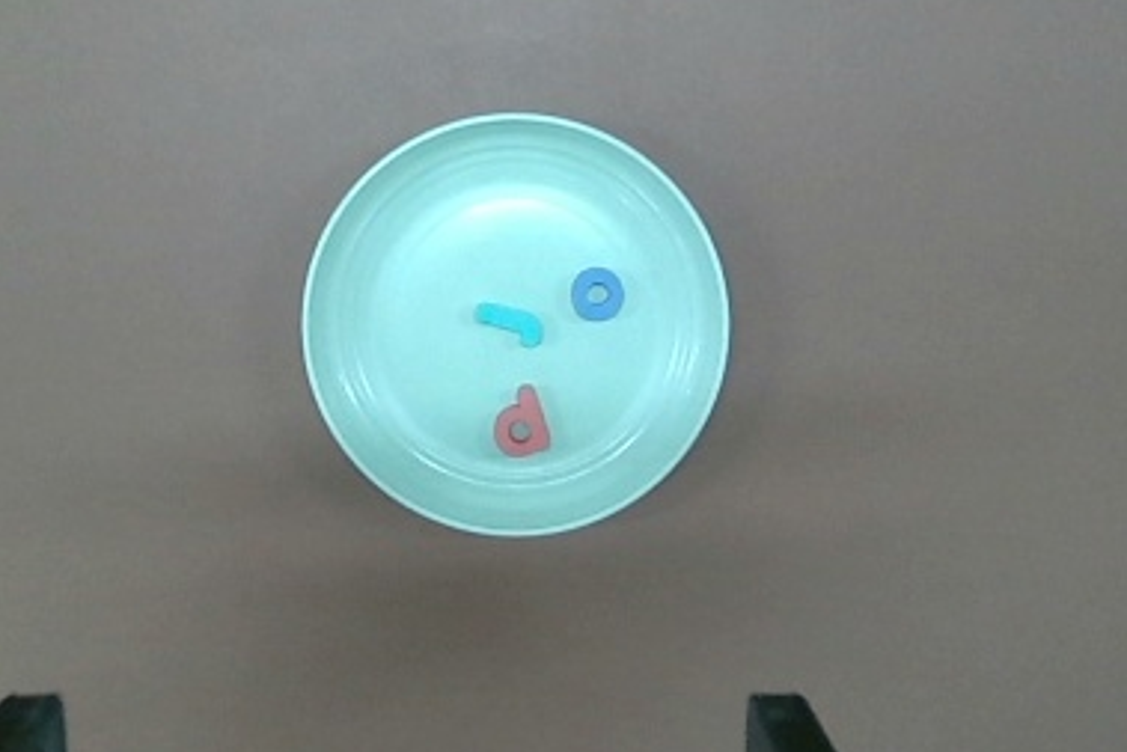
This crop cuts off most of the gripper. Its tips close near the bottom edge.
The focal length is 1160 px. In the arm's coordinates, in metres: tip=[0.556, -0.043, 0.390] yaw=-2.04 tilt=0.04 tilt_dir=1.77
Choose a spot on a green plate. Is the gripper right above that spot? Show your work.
Green plate: pixel (515, 268)
Going straight down, the gripper lands at: (487, 321)
Error right in the picture ~ 0.014 m
Error up in the picture ~ 0.024 m
Picture right, in the arm's axes = (cos(yaw), sin(yaw)) = (cos(-2.04), sin(-2.04)) = (-0.452, -0.892)
Picture up, in the arm's axes = (-sin(yaw), cos(yaw)) = (0.892, -0.452)
Move = error right * picture right + error up * picture up = 0.014 * (-0.452, -0.892) + 0.024 * (0.892, -0.452) = (0.015, -0.023) m
Target = tip + move = (0.556, -0.043) + (0.015, -0.023) = (0.571, -0.066) m
Distance to move = sqrt(0.015**2 + (-0.023)**2) = 0.027 m
Lined up (within 0.02 m)? 0.027 >= 0.02, so no
